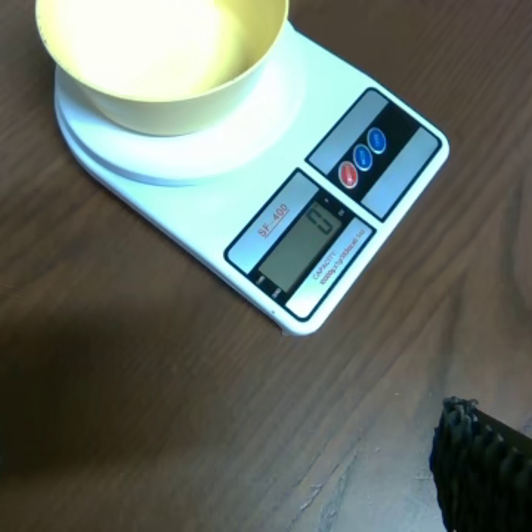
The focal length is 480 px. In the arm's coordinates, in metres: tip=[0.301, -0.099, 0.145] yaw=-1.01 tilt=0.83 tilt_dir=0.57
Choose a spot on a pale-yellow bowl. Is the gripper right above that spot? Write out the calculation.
Pale-yellow bowl: at (163, 58)
Where the gripper would land: (217, 447)
Error right in the image ≈ -0.031 m
Error up in the image ≈ 0.198 m
Image right, in the arm's axes = (cos(yaw), sin(yaw)) = (cos(-1.01), sin(-1.01)) = (0.532, -0.847)
Image up, in the arm's axes = (-sin(yaw), cos(yaw)) = (0.847, 0.532)
Move = error right · image right + error up · image up = -0.031 · (0.532, -0.847) + 0.198 · (0.847, 0.532) = (0.151, 0.132) m
Goal = tip + move = (0.301, -0.099) + (0.151, 0.132) = (0.452, 0.033) m
Length of the move = √(0.151² + 0.132²) = 0.201 m
Lined up (within 0.02 m)? 0.201 ≥ 0.02, so no
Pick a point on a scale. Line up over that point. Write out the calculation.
Scale: at (281, 191)
Where the gripper would land: (217, 447)
Error right in the image ≈ 0.034 m
Error up in the image ≈ 0.130 m
Image right, in the arm's axes = (cos(yaw), sin(yaw)) = (cos(-1.01), sin(-1.01)) = (0.532, -0.847)
Image up, in the arm's axes = (-sin(yaw), cos(yaw)) = (0.847, 0.532)
Move = error right · image right + error up · image up = 0.034 · (0.532, -0.847) + 0.130 · (0.847, 0.532) = (0.128, 0.040) m
Goal = tip + move = (0.301, -0.099) + (0.128, 0.040) = (0.429, -0.059) m
Length of the move = √(0.128² + 0.040²) = 0.134 m
Lined up before the move (within 0.02 m)? 0.134 ≥ 0.02, so no
